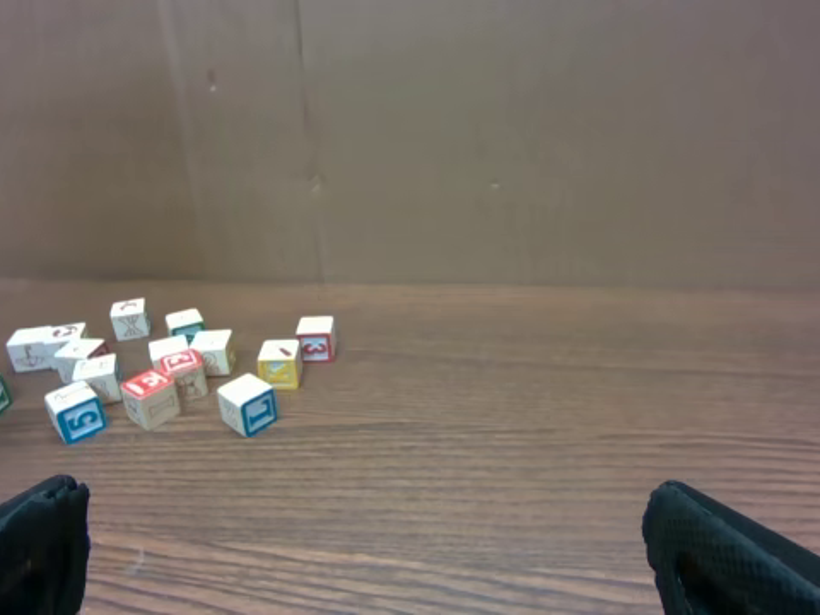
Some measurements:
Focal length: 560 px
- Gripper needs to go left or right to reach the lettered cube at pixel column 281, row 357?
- It's left for the lettered cube at pixel column 281, row 357.
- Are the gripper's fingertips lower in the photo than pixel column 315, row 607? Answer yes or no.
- No.
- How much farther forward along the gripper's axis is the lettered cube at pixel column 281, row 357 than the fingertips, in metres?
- Something like 0.313 metres.
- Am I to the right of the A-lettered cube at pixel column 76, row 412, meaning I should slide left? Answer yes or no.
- Yes.
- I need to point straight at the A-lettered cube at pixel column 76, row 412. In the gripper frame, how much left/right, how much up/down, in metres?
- Move 0.225 metres left and 0.167 metres down.
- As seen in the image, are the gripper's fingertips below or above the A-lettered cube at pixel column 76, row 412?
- In the image, the gripper's fingertips are below the A-lettered cube at pixel column 76, row 412.
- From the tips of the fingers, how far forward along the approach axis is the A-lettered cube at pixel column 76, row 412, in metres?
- Still 0.260 metres.
